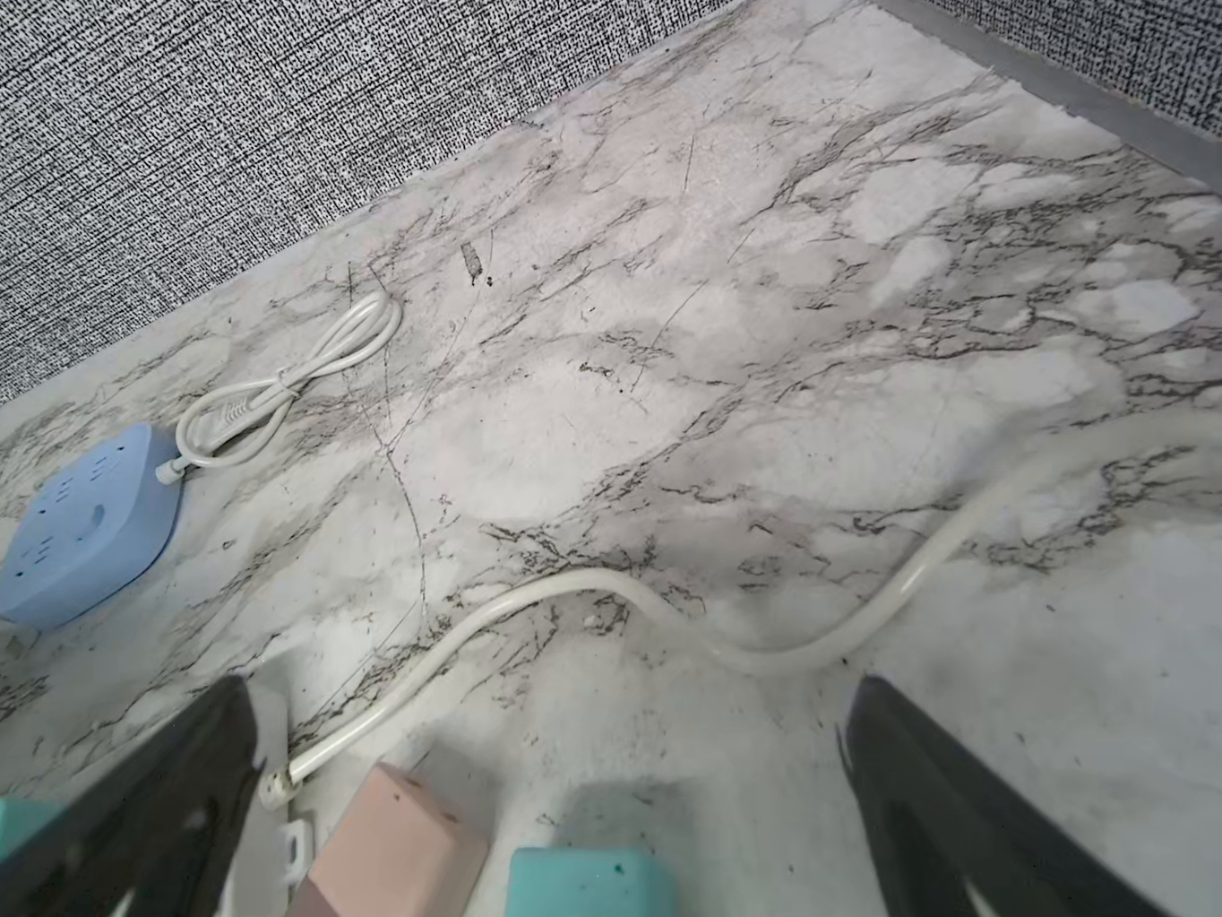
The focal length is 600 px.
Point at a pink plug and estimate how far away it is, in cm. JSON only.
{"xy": [391, 852], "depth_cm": 17.7}
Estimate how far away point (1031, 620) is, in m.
0.168
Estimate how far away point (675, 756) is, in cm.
18.4
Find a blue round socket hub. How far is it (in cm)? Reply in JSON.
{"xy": [92, 529], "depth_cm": 33.5}
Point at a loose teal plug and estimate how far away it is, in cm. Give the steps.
Position in the image: (590, 887)
Opposite edges: (507, 887), (677, 887)
Size in the image = 677 - 507 = 170 px
True size ≈ 4.5 cm
Depth = focal length · true size / size in the image = 600 · 4.5 / 170 = 15.9 cm
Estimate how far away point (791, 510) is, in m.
0.214
